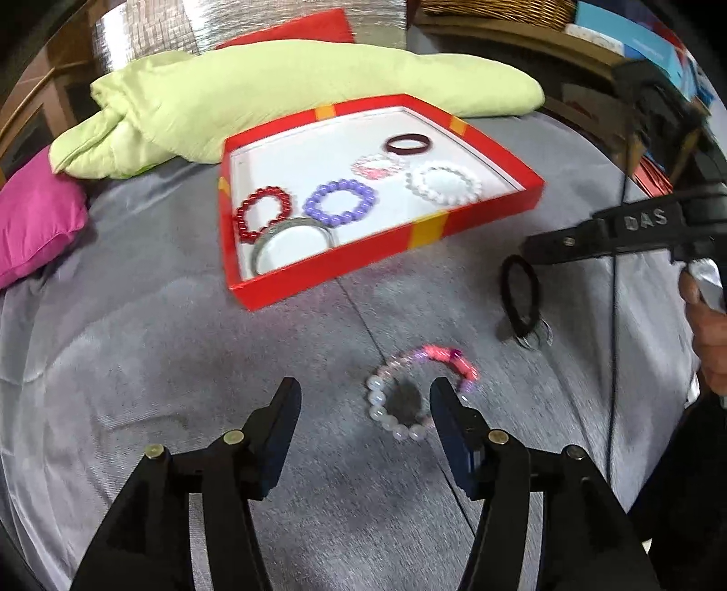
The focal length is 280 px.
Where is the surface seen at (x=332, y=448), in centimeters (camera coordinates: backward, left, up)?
(-12.7, 1.5, -6.8)

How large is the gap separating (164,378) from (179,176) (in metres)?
0.321

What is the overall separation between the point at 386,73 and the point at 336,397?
422 millimetres

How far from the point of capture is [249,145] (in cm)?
30.0

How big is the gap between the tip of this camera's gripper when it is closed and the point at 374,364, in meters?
0.022

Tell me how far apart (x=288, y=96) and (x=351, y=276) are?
0.287 m

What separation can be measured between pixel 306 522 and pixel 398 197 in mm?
237

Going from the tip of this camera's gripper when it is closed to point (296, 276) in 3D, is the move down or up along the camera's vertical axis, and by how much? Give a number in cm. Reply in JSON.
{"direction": "up", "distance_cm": 5.7}

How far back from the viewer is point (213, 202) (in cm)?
25.7

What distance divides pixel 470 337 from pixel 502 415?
1.95 inches

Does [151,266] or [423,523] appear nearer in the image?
[423,523]

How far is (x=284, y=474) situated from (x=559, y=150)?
1.752 feet

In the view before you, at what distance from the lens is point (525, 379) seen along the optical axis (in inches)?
5.40

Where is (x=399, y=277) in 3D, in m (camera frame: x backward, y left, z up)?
(-0.181, -0.024, 0.023)

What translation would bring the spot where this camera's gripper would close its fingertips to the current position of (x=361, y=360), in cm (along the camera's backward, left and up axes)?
(-2.2, 0.1, 0.8)

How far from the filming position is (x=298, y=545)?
0.326 ft

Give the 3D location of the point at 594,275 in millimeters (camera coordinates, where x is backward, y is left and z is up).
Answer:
(-171, -192, 30)

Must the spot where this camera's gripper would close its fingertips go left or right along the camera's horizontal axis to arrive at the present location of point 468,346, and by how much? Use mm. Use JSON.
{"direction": "right", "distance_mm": 60}

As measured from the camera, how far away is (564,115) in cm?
51.0

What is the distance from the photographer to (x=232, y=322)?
17.2cm

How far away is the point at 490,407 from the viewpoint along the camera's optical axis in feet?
0.433

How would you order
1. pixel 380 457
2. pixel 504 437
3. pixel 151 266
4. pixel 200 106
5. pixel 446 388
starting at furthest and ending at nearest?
pixel 200 106 > pixel 151 266 > pixel 380 457 > pixel 446 388 > pixel 504 437

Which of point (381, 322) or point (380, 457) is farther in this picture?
point (381, 322)

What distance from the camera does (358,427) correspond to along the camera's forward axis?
13.3 centimetres

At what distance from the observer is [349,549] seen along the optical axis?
9.9 centimetres

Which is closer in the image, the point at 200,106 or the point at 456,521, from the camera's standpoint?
the point at 456,521

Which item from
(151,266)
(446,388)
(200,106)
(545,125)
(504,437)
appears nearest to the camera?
(504,437)
